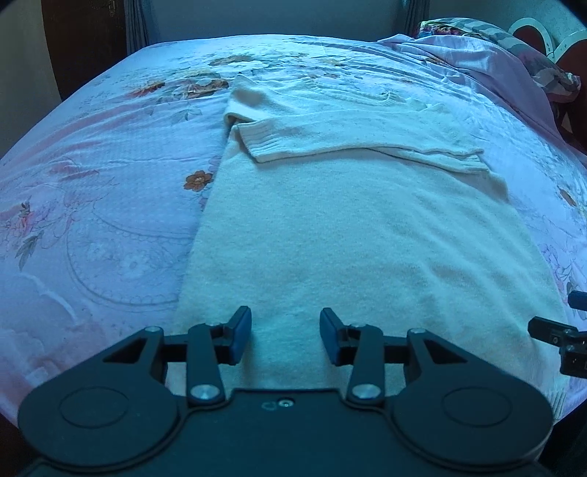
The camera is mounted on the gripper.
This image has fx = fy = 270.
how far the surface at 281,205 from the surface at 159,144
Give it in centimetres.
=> 21.6 cm
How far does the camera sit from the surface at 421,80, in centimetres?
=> 57.1 cm
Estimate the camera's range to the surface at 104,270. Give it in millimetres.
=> 191 mm
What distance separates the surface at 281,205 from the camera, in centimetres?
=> 23.9 cm
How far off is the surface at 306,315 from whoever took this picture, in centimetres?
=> 17.4 cm
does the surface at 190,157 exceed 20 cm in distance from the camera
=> yes
